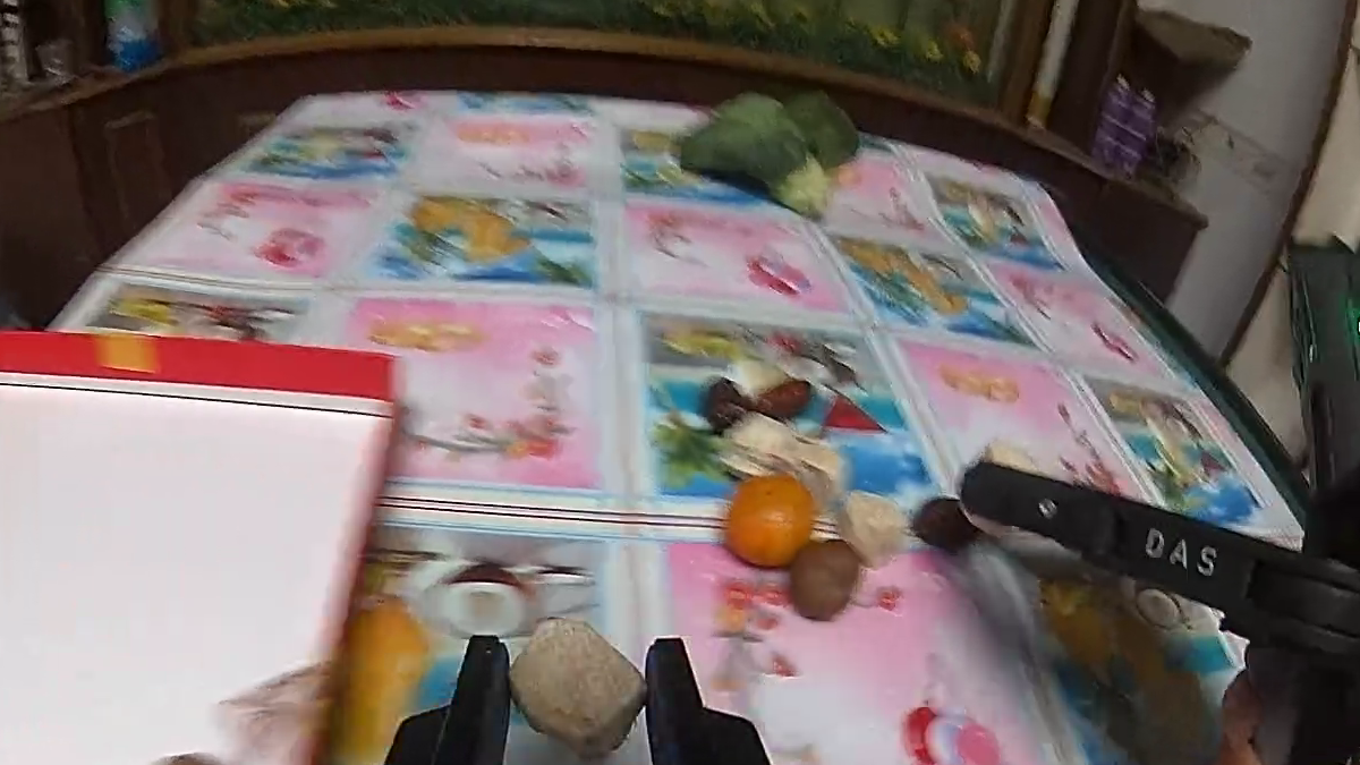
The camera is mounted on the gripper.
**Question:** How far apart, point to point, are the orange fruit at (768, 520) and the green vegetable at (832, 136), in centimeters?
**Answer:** 39.9

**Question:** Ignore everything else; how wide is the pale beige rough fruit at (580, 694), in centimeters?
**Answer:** 2.2

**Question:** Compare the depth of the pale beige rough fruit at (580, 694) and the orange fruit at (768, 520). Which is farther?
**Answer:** orange fruit

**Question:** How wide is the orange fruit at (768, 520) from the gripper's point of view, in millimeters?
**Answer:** 29

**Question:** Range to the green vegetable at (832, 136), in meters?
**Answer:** 0.471

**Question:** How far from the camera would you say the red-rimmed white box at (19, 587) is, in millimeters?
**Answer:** 180

